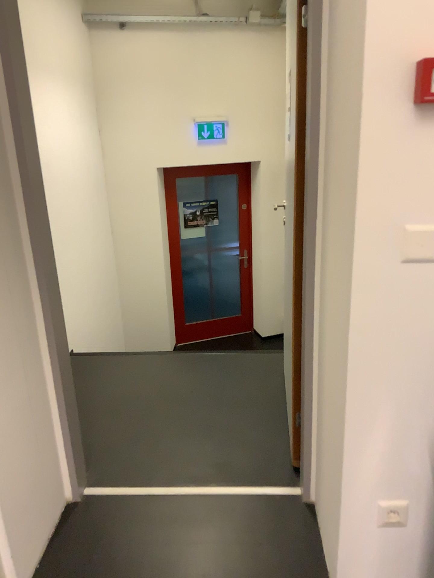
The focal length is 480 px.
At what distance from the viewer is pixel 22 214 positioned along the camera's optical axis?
1.55 m

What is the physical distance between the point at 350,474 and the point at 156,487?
97 centimetres

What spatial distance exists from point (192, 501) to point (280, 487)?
364 mm

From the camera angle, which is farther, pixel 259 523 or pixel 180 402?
pixel 180 402

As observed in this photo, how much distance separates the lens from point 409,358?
1197 mm

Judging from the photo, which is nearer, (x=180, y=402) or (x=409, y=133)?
(x=409, y=133)

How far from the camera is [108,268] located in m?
4.57

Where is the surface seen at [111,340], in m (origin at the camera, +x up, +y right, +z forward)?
(-0.54, -0.98, 4.46)

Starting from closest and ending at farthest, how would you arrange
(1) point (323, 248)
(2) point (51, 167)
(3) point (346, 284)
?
(3) point (346, 284)
(1) point (323, 248)
(2) point (51, 167)

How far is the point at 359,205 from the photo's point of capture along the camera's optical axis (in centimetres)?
109

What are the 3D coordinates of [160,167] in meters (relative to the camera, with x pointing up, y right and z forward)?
(1.15, -0.55, 4.75)

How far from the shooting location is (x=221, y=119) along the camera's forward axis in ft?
15.9

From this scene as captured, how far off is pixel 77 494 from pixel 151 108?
3683 mm

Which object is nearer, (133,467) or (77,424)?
(77,424)

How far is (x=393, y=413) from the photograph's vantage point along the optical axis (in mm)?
1248

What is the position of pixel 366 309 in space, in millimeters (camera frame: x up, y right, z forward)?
(-65, 365, 1161)

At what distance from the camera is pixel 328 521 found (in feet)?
4.98

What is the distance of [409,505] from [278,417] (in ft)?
3.74

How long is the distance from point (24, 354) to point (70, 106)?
267 cm

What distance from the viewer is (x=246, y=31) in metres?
4.70

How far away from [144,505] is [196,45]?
4144 millimetres

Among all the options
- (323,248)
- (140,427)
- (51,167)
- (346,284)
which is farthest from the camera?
(51,167)

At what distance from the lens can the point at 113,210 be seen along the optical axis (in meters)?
4.74
